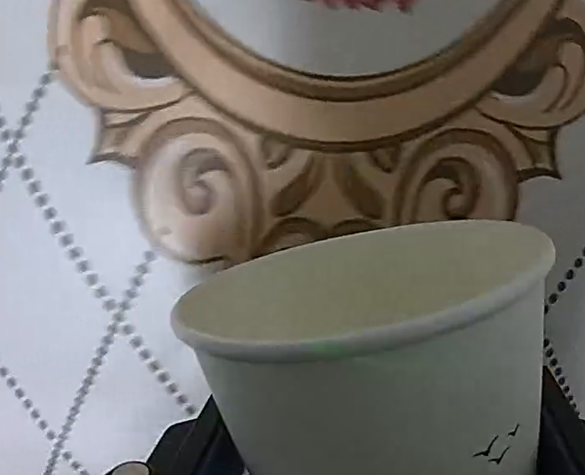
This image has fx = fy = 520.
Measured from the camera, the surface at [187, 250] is 0.159 m away.
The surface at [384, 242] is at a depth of 0.133 m.
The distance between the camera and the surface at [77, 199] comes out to 0.156 m.
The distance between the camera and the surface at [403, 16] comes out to 0.138 m.
